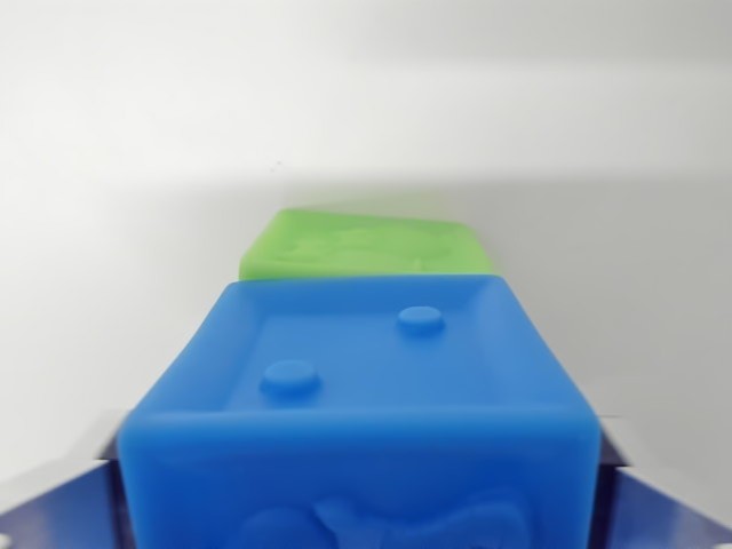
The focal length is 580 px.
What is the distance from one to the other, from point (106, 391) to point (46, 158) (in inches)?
2.76

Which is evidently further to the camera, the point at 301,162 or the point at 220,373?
the point at 301,162

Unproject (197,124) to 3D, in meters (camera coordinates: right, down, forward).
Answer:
(-0.047, -0.040, 0.154)

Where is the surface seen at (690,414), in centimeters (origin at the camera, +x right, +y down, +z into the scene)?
(9.6, 4.2, 17.9)

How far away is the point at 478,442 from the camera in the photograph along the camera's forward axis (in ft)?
0.247

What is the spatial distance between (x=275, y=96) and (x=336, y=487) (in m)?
0.109

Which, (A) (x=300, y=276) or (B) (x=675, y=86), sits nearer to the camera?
(A) (x=300, y=276)

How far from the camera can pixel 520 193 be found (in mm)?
159

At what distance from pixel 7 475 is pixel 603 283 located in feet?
0.635

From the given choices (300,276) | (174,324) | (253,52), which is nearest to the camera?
(300,276)

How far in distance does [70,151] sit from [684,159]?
0.541ft

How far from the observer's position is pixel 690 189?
0.159 meters

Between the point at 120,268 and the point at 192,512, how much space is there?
10.6 centimetres

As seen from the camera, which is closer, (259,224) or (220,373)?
(220,373)

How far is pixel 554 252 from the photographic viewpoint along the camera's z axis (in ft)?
0.538

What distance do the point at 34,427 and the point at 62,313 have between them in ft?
0.131

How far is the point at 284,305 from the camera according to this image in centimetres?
11.0

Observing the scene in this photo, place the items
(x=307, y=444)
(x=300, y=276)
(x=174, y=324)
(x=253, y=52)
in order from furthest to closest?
(x=174, y=324) → (x=253, y=52) → (x=300, y=276) → (x=307, y=444)

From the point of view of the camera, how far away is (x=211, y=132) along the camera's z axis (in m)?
0.155

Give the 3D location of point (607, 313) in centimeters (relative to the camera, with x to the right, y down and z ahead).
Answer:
(6.8, 1.1, 16.9)

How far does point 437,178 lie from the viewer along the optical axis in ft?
0.519

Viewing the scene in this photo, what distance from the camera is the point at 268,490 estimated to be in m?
0.077

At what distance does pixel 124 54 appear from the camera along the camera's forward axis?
0.491 feet
